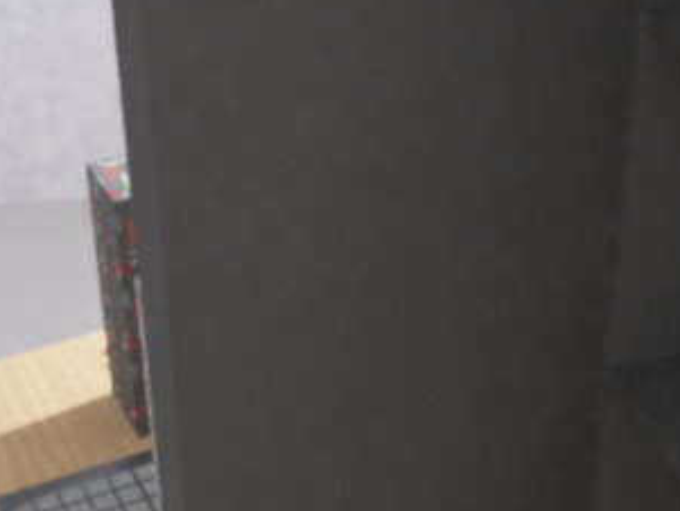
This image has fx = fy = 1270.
what is distance of the point at <588, 475> to the camera
[inches] A rough figure will do.
Approximately 30 inches.
Which of these is closer to the viewer: the point at <116, 421> or the point at <312, 240>?
The point at <312, 240> is the nearer one.
how far between the point at <312, 240> and the point at <186, 68>
[inches] A rough figure will do.
I'd say 4 inches.
What's the range from the camera to the point at <276, 487>, in inches? A rough figure will do.
20 inches.
I want to know how far the point at <215, 102> is from the camera. [inches] A rough figure will do.
Looks like 17 inches.
